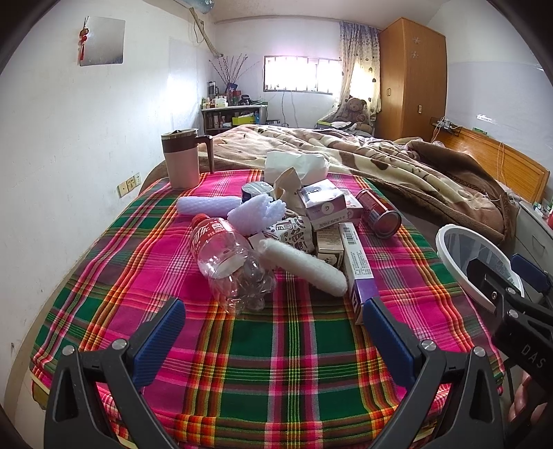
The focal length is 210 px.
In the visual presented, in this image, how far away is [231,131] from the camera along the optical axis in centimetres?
124.0

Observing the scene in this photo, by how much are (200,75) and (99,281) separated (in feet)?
8.444

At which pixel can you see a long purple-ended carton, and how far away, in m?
(356, 266), 0.206 m

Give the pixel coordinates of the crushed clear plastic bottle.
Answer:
[228,263]

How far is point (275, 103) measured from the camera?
2.330m

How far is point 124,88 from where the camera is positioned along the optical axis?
0.897 metres

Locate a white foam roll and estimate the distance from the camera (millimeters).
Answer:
[304, 266], 197 millimeters

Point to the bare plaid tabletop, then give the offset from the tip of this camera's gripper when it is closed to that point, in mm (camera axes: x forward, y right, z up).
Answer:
[277, 363], offset (27, 3, -70)

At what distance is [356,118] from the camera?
7.112 feet

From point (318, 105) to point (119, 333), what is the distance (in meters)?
2.885

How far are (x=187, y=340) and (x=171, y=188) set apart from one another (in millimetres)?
391

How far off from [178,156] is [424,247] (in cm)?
50.7

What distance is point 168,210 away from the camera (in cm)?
36.8

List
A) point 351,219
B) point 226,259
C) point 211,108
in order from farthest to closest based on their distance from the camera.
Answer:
point 211,108 → point 351,219 → point 226,259

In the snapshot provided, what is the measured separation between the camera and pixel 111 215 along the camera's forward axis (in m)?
1.097

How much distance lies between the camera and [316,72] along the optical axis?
2043 mm

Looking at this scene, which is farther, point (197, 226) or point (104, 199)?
point (104, 199)

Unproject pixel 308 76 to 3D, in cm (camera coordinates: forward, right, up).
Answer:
(209.1, 44.0, 204.4)

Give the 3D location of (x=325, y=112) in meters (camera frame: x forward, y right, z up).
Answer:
(2.330, 0.668, 1.616)

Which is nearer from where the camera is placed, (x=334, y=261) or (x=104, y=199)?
(x=334, y=261)

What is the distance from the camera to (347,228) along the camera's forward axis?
0.264 meters
